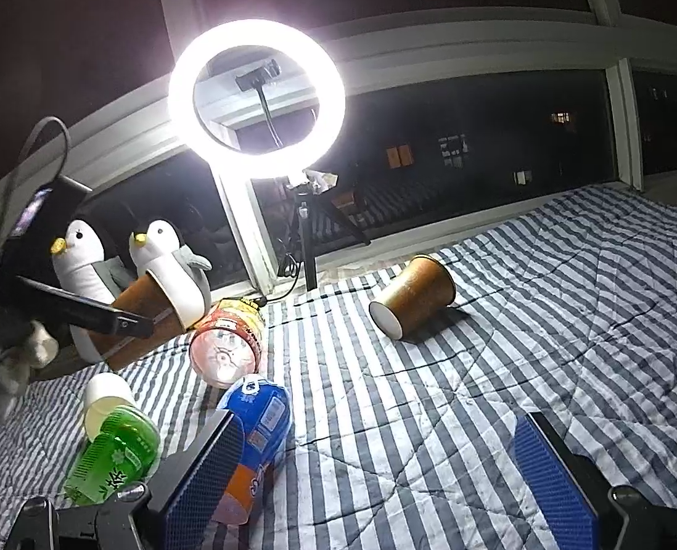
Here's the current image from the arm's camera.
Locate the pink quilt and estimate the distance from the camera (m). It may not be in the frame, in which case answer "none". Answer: none
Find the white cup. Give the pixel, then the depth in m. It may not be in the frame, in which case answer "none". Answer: (106,395), 0.365 m
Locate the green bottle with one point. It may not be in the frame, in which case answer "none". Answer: (114,454)
